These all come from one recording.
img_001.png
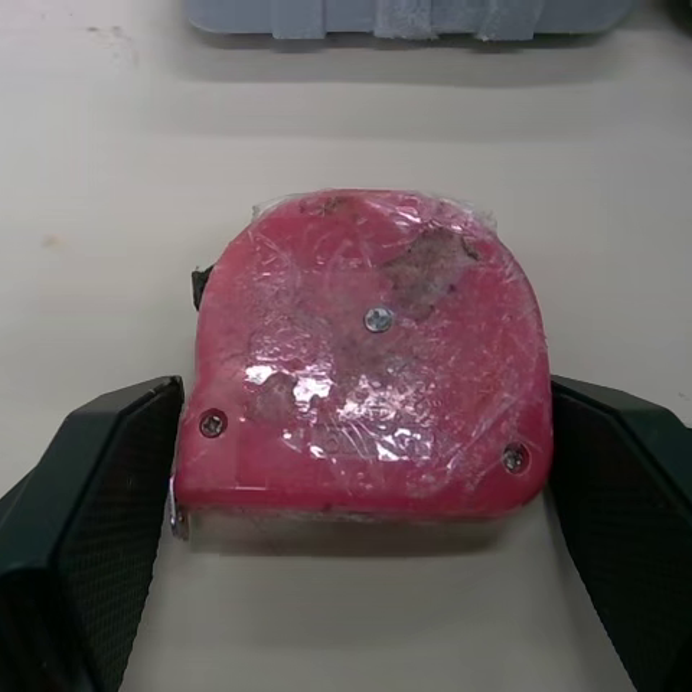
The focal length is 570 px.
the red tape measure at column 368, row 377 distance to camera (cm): 8.5
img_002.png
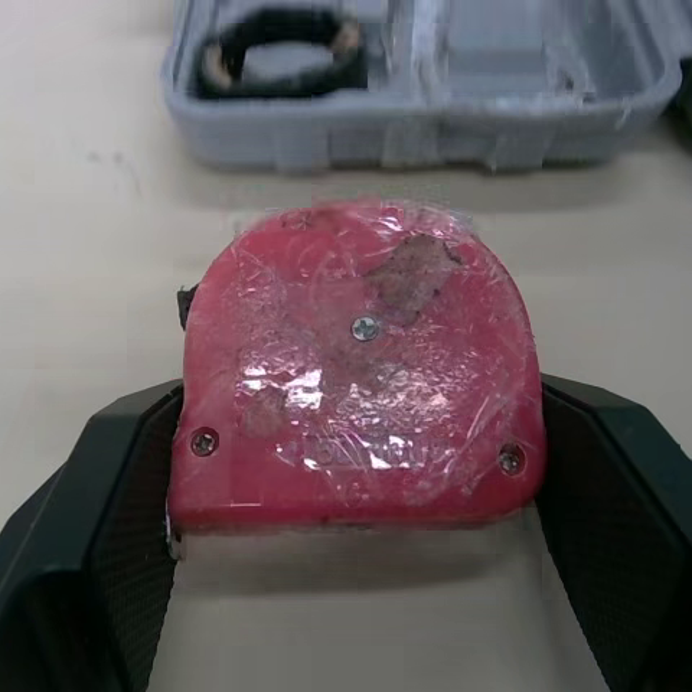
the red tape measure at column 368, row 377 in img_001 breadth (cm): 5.4
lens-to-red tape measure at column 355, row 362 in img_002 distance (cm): 8.7
